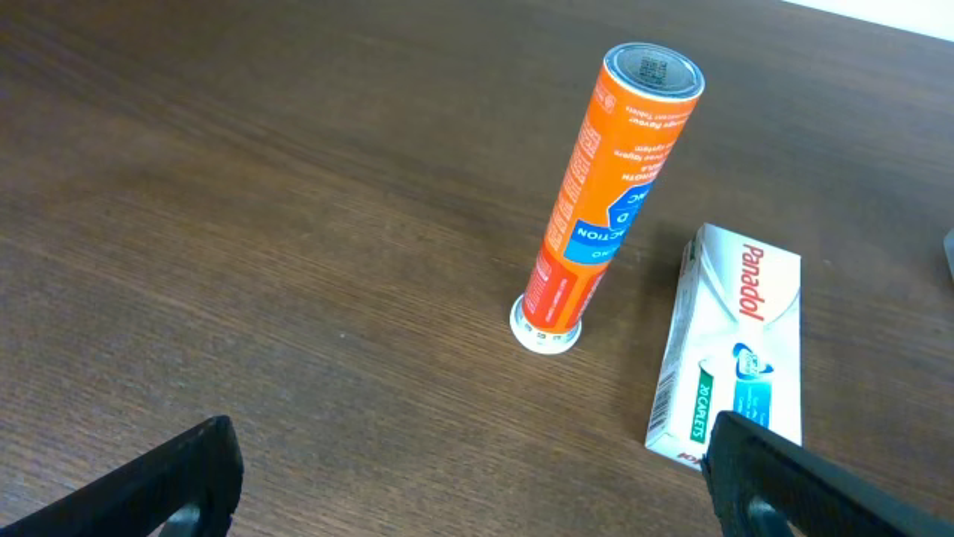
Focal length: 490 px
Query: If this image is rotated 90 degrees clockwise, would the orange cylindrical tube end up below or above the gripper?
Result: below
Query: Would the test x > width / 2 evaluate to true for the white Panadol box at (731, 360)?
Result: yes
Query: Is more or less of the orange cylindrical tube found on the photo's right half than on its left half?
Result: more
